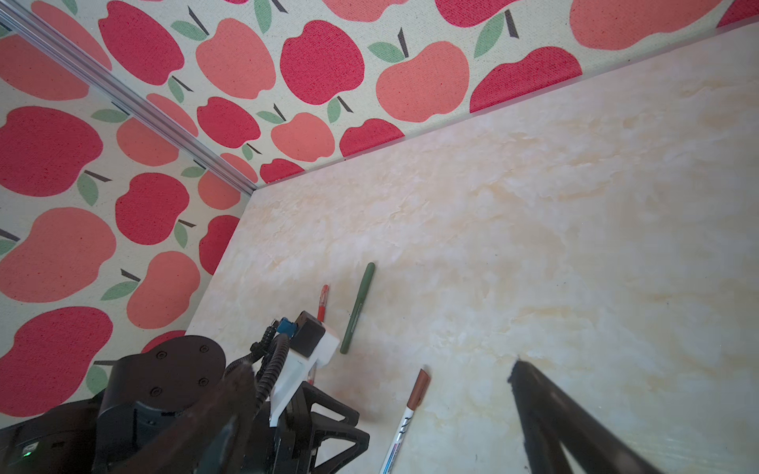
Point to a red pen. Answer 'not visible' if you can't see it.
<322, 303>

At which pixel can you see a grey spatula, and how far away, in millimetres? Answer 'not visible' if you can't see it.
not visible

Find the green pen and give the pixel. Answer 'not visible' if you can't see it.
<357, 307>

